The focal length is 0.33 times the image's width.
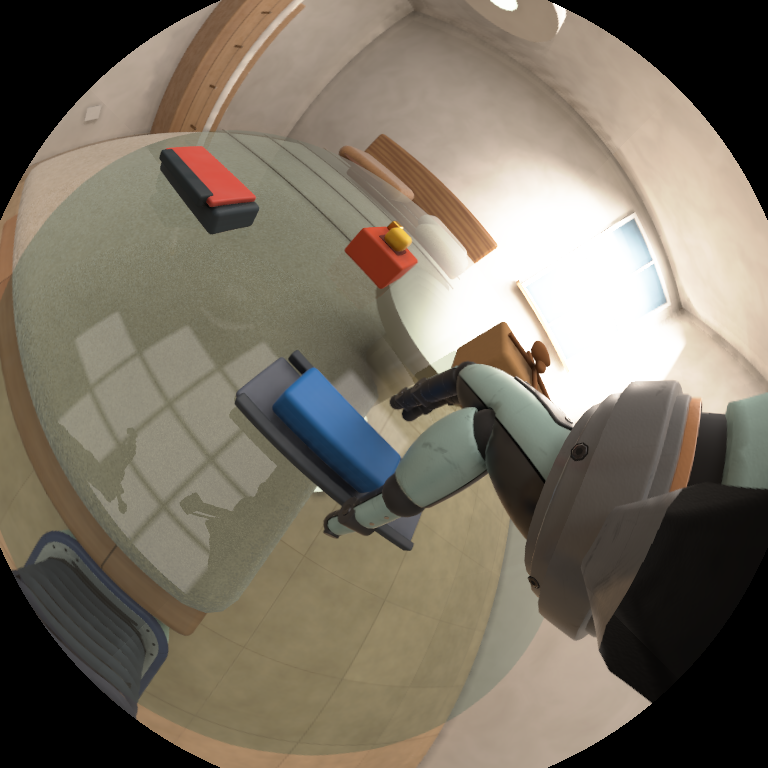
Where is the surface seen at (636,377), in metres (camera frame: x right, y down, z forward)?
(2.497, -0.064, 1.589)

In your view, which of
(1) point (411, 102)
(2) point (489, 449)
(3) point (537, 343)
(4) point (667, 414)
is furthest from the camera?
(1) point (411, 102)

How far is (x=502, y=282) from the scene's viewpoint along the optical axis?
234.9cm

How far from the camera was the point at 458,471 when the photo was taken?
0.072 m

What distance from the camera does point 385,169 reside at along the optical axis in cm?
154.6

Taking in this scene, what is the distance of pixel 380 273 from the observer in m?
0.313

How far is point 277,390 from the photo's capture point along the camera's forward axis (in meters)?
0.166

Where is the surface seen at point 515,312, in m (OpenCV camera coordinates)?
(1.468, -0.798, 2.467)

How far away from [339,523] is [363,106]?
11.687ft

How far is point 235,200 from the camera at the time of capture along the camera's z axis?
168 mm

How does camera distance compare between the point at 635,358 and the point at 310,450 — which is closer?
the point at 310,450

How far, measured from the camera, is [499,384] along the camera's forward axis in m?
0.083

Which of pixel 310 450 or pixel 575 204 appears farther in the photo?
pixel 575 204

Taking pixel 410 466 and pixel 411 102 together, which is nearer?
pixel 410 466

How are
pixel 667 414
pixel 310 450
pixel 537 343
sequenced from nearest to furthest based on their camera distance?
pixel 667 414
pixel 310 450
pixel 537 343

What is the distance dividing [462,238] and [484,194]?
681 millimetres

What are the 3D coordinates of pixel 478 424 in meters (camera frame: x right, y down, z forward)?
(0.029, 0.013, 0.074)

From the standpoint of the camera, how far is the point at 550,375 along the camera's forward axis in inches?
104.89

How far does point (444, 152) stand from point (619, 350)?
290.6cm

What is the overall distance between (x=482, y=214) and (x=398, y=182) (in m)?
1.027

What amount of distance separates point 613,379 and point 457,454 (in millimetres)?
2970

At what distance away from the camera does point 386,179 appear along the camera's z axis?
1.431 meters

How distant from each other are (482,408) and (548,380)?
332.9 cm
